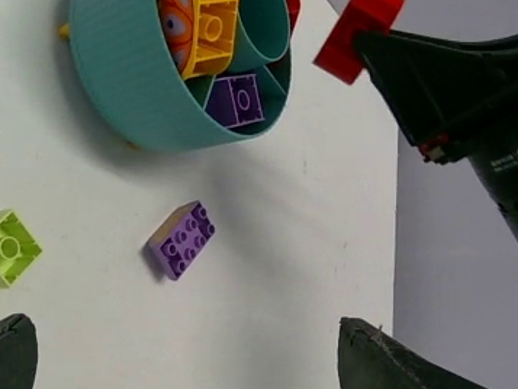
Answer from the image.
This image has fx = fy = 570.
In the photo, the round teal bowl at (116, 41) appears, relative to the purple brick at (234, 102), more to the left.
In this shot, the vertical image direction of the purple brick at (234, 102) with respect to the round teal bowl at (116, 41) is down.
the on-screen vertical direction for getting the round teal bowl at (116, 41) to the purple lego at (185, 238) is down
